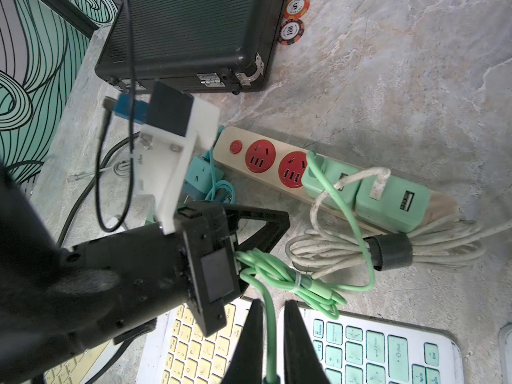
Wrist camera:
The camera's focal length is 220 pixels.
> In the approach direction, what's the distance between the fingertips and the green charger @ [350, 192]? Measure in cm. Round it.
7 centimeters
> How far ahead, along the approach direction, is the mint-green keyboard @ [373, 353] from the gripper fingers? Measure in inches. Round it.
2 inches
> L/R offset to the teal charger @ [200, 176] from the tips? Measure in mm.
89 millimeters left
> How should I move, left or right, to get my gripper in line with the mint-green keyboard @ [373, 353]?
Right
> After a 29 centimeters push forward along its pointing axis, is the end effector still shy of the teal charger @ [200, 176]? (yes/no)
No
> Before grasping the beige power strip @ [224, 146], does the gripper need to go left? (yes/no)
Yes
